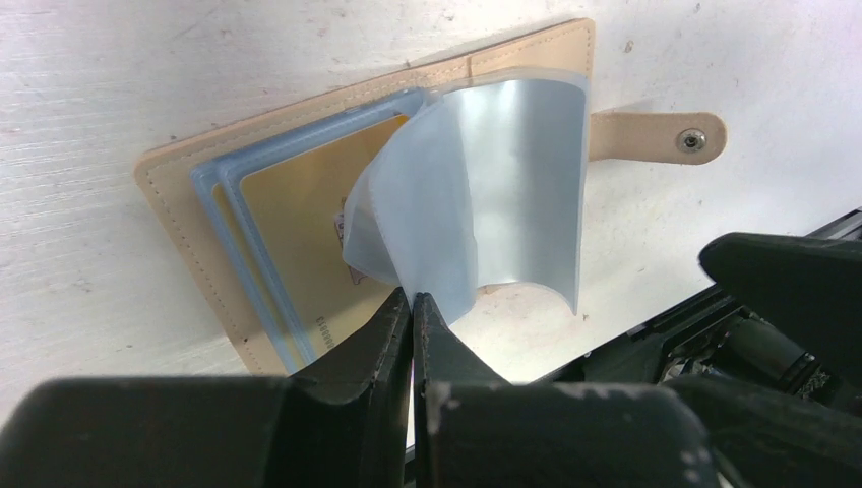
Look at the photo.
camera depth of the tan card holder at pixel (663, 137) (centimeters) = 17.8
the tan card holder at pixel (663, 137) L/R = right
